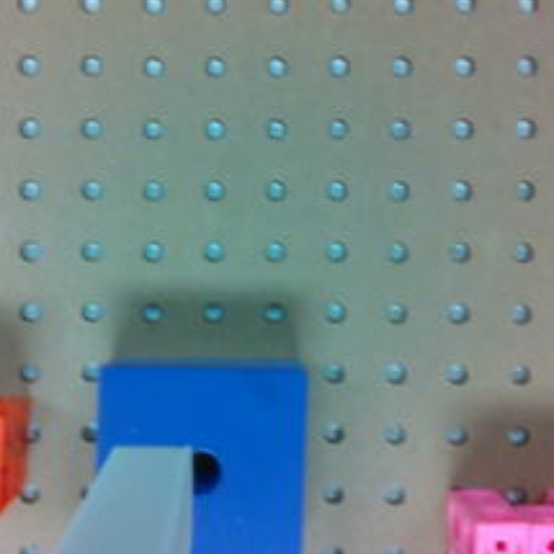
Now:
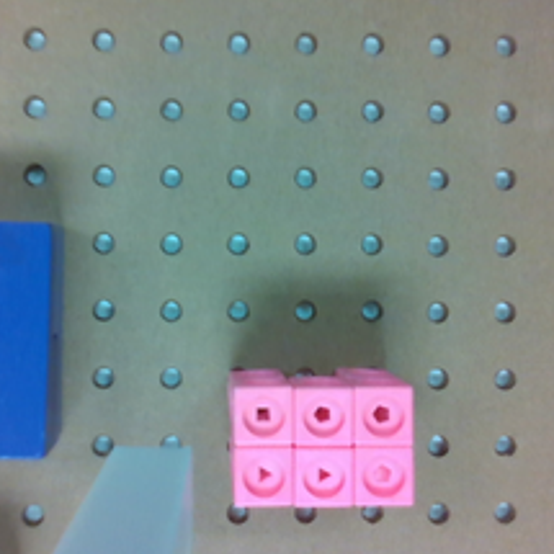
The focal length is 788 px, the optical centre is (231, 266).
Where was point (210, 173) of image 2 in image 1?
[432, 310]
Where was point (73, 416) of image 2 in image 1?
[307, 527]
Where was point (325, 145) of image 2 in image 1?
[540, 284]
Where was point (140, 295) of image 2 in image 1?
[367, 420]
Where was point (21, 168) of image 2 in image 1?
[262, 307]
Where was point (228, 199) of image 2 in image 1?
[448, 334]
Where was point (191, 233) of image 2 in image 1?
[415, 364]
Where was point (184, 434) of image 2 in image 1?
[406, 546]
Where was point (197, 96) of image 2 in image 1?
[421, 240]
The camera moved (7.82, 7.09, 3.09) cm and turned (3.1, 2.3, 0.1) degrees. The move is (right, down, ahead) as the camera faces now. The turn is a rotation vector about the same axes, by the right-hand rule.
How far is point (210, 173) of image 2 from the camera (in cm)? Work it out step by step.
In image 1: (432, 310)
Lens distortion: small
Corrected for the turn = (432, 310) rotated by (-3.1, -2.3, -0.1) degrees = (400, 352)
Shift in x = 400 - 210 = 190 px
Pixels from centre = 400 - 231 = 169 px
Depth = (focal length * move right - pixels from centre * move ahead) / shift = (788 * 7.82 - 169 * 3.09) / 190 = (6162.16 - 522.21) / 190 = 5639.95 / 190 = 29.7 cm
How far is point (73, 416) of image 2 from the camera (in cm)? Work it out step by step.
In image 1: (307, 527)
Lens distortion: small
Corrected for the turn = (307, 527) rotated by (-3.1, -2.3, -0.1) degrees = (277, 574)
Shift in x = 277 - 73 = 204 px
Pixels from centre = 277 - 231 = 46 px
Depth = (focal length * move right - pixels from centre * move ahead) / shift = (788 * 7.82 - 46 * 3.09) / 204 = (6162.16 - 142.14) / 204 = 6020.02 / 204 = 29.5 cm
